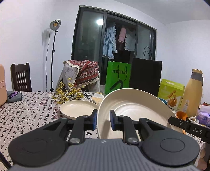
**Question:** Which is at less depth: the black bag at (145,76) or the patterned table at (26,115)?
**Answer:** patterned table

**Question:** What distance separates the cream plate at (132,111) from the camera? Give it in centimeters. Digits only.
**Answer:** 19.6

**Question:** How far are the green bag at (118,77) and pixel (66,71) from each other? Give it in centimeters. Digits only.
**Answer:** 70.0

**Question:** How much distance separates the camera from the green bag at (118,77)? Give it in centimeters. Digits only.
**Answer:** 75.9

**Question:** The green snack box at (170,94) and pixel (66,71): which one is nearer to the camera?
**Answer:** green snack box at (170,94)

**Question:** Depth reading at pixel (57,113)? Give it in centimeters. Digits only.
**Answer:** 42.8

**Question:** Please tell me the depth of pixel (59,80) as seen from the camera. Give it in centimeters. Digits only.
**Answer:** 125.1

